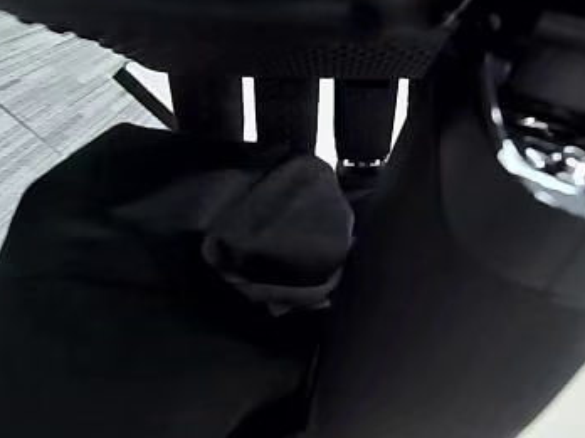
The surface at [501, 104] from the surface at [26, 351], distance, in inches? Reply in plain English.
Answer:
3.7 inches or so.
distance camera the surface at [221, 69]
Answer in inches. Reply in plain English.
Answer:
I'd say 3.7 inches.
Tell me the distance from the viewpoint to the surface at [456, 26]. Answer in inches. Reply in plain English.
Answer:
It's about 2.6 inches away.
Distance of the surface at [170, 26] relative to the surface at [221, 69], in inches? Reply in plain English.
Answer:
Just about 1.0 inches.
How far is the surface at [352, 304] located from the surface at [528, 314], in inches? Reply in plain English.
Answer:
Somewhere around 1.1 inches.
Depth to the surface at [26, 351], please. Answer in inches. Reply in plain English.
Answer:
Somewhere near 4.0 inches.
Out of the surface at [501, 104] and the surface at [352, 304], which one is the farther away? Reply in plain English.
Answer:
The surface at [352, 304] sits farther back.
Where along the depth axis is the surface at [170, 26], counting from the camera, in inches? Reply in plain English.
Answer:
It's roughly 2.7 inches from the lens.
